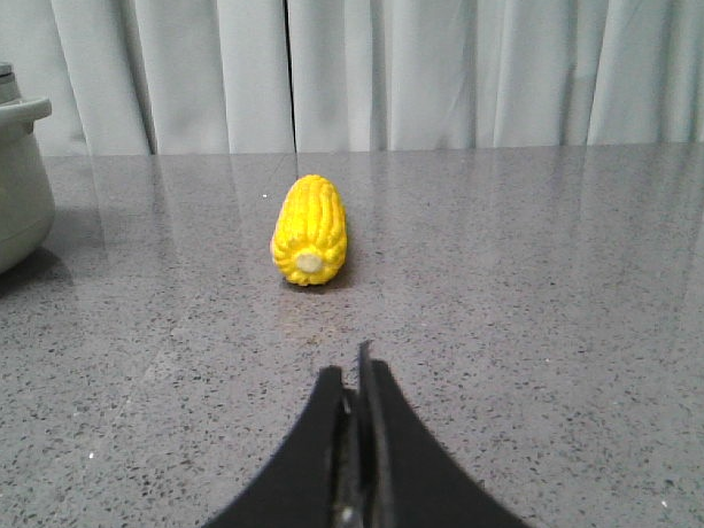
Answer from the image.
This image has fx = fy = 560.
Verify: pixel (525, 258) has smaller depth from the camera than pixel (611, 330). No
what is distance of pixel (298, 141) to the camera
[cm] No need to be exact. 77
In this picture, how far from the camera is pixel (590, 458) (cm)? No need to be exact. 23
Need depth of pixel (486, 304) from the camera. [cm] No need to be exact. 36
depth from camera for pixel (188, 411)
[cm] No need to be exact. 27
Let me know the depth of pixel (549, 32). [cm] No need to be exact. 70
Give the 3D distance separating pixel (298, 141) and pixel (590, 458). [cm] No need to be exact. 61
